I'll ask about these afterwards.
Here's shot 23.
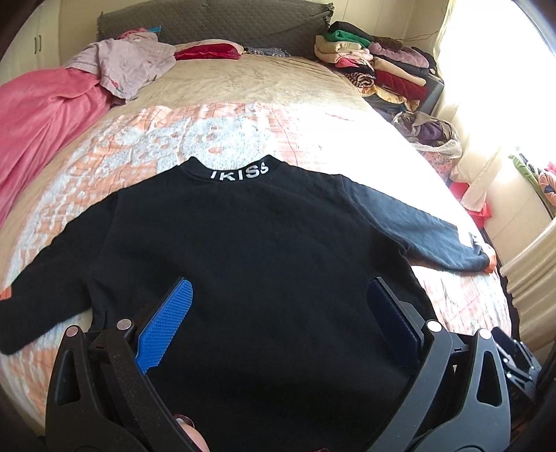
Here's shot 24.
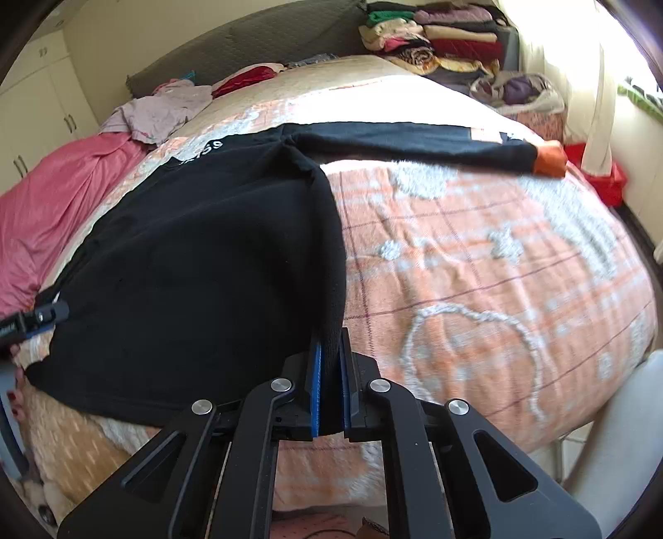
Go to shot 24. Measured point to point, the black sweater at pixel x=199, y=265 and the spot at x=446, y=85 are 167 cm apart.
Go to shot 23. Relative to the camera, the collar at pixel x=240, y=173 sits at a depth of 31 cm.
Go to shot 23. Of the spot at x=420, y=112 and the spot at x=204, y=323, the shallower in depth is the spot at x=204, y=323.
